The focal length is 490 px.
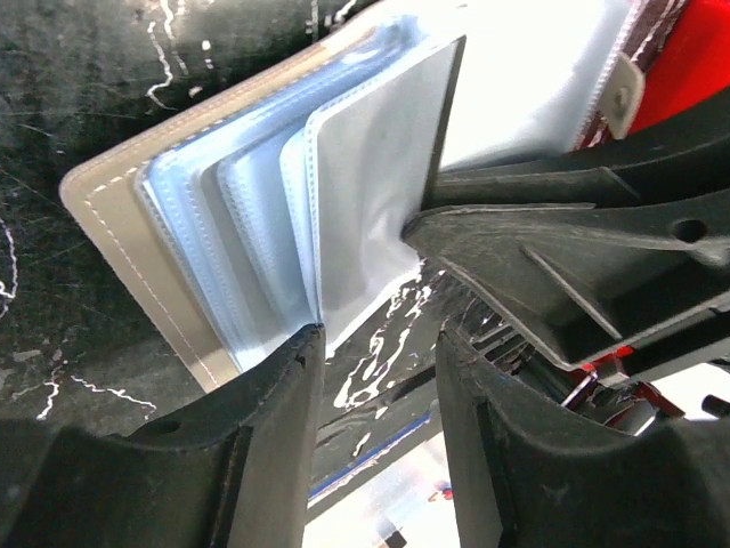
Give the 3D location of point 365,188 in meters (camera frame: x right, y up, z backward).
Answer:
(0.000, 0.023, -0.136)

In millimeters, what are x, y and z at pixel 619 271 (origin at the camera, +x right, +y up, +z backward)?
(83, 1, -155)

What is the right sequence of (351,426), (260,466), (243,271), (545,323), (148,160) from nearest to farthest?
1. (260,466)
2. (148,160)
3. (243,271)
4. (545,323)
5. (351,426)

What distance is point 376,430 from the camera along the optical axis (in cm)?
35.5

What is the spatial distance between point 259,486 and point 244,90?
3.04 inches

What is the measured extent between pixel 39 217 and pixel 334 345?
114 millimetres

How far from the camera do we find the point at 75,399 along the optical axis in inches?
5.27

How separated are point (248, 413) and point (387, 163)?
0.079 meters

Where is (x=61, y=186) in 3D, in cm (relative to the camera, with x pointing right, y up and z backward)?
(-5.7, 1.6, -9.4)

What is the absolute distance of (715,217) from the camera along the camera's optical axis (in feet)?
0.431

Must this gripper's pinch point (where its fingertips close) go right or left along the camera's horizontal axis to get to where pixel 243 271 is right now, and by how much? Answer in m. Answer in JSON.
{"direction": "left", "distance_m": 0.038}

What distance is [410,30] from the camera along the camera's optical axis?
0.124 metres

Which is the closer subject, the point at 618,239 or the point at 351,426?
the point at 618,239

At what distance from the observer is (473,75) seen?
13.4 cm

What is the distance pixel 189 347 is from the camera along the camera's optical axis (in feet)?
0.484

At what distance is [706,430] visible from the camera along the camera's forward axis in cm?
3.2

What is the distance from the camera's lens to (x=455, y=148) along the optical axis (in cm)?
15.2

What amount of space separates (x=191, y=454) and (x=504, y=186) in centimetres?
13.6

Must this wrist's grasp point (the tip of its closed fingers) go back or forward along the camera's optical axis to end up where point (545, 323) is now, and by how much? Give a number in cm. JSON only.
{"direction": "forward", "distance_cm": 2.8}

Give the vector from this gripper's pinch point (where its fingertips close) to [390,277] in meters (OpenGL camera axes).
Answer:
(0.006, 0.018, -0.034)

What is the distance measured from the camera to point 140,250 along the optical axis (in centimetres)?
11.4

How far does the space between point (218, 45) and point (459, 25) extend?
63mm

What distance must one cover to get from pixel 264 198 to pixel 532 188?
0.088 meters

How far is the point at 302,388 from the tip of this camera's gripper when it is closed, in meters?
0.043

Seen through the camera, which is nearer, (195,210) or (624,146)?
(195,210)

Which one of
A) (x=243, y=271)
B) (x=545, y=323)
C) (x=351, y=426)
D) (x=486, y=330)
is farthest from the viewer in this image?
(x=486, y=330)

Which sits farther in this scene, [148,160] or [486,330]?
[486,330]
